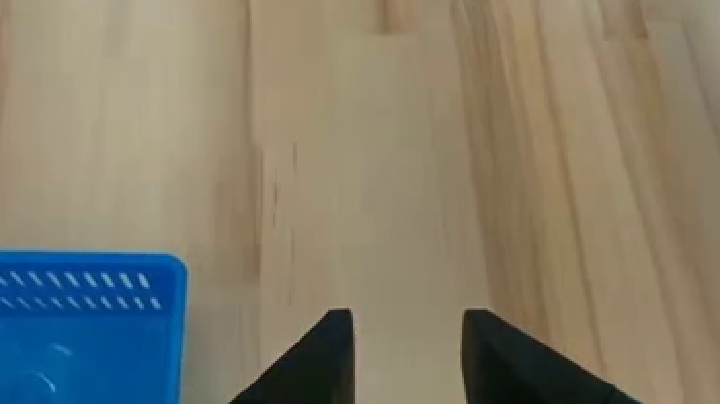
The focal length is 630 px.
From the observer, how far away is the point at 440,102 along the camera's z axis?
1.129 ft

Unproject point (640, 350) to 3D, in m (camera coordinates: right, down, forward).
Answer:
(0.136, 0.072, 0.303)

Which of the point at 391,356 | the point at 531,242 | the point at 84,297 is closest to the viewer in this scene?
the point at 84,297

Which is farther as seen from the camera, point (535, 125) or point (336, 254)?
point (535, 125)

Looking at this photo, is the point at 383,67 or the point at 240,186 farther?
the point at 383,67

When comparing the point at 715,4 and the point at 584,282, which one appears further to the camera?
the point at 715,4

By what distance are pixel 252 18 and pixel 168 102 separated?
0.222 feet

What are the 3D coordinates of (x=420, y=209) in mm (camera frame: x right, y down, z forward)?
(30, 4, 319)

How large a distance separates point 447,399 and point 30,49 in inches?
10.84

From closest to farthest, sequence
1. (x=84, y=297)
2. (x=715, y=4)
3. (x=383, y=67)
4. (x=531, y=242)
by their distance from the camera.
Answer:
(x=84, y=297) < (x=531, y=242) < (x=383, y=67) < (x=715, y=4)

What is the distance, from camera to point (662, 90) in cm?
36.1

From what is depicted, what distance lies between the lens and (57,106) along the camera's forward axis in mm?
322

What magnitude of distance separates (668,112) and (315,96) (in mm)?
197

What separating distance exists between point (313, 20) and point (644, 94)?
0.626 ft

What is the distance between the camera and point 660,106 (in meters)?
0.357

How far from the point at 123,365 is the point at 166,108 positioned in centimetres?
13.1

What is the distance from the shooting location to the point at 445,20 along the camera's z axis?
1.197ft

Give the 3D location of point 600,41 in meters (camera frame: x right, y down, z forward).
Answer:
(0.139, -0.092, 0.370)

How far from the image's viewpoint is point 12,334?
0.276 meters

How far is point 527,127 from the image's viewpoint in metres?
0.344

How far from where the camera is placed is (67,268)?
0.790ft

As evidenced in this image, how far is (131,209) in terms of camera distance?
30.5 cm

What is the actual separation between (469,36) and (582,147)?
89 millimetres
